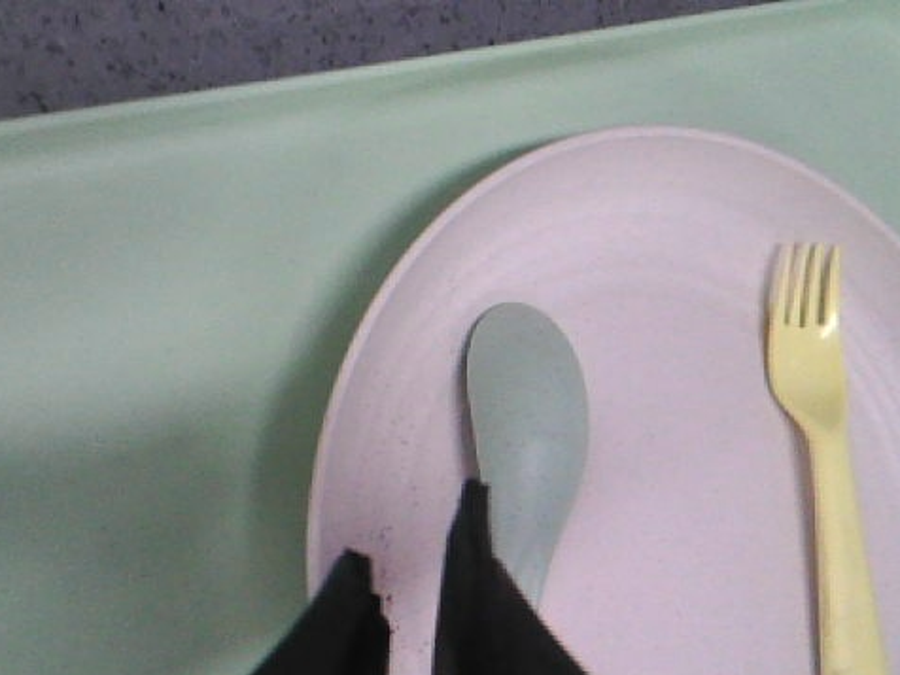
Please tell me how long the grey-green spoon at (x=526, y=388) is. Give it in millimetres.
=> 67 millimetres
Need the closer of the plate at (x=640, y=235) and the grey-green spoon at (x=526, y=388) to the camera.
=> The grey-green spoon
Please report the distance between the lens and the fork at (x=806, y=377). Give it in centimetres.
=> 28.7 centimetres
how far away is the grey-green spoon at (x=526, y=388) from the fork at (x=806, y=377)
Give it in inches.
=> 4.2 inches
